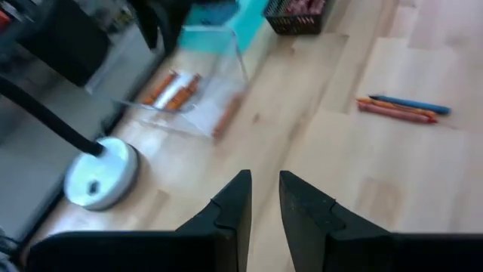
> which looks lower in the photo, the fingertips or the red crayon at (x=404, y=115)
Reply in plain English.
The fingertips are lower in the photo.
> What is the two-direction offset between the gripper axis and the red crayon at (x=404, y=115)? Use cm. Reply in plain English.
To line the gripper up with the red crayon at (x=404, y=115) in its own frame, it should move 19.3 centimeters to the right and 2.3 centimeters down.
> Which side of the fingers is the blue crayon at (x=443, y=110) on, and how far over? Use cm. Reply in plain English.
The lateral offset of the blue crayon at (x=443, y=110) from the gripper fingertips is 23.1 centimeters to the right.
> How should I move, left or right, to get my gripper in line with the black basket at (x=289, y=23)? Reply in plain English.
To bring the tool in line with the black basket at (x=289, y=23), nudge it right.
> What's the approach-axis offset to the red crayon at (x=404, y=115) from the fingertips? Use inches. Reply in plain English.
Along the tool axis, the red crayon at (x=404, y=115) sits beyond the tool tip by 8.0 inches.
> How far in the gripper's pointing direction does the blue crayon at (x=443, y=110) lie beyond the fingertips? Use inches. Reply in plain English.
The approach depth from the fingertips to the blue crayon at (x=443, y=110) is about 7.5 inches.
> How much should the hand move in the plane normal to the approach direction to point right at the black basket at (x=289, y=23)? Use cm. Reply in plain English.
In the tool frame, pointing the fingers straight at the black basket at (x=289, y=23) calls for a shift of 6.9 centimeters to the right and 9.8 centimeters up.
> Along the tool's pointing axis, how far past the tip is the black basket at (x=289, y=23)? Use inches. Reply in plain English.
The along-axis distance from the fingertips to the black basket at (x=289, y=23) works out to 14.7 inches.
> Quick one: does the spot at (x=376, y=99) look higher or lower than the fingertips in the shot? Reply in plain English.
In the shot, the spot at (x=376, y=99) appears higher than the fingertips.
